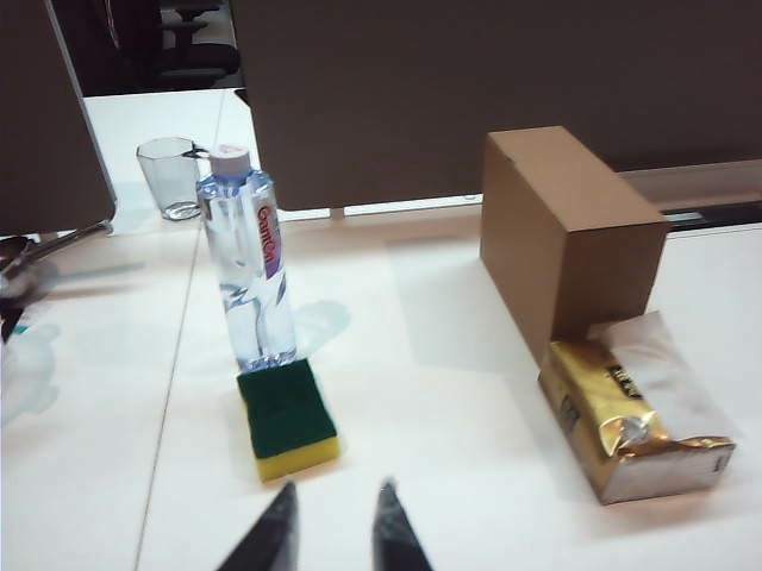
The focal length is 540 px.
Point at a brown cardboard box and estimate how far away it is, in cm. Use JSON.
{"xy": [573, 240], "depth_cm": 45.2}
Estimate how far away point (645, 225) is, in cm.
45.3
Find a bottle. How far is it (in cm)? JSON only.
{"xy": [236, 195], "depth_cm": 43.2}
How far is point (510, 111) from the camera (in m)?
0.767
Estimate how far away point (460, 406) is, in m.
0.520
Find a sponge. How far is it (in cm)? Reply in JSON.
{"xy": [292, 427], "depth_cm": 46.4}
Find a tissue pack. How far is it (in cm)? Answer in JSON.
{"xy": [631, 458], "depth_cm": 40.5}
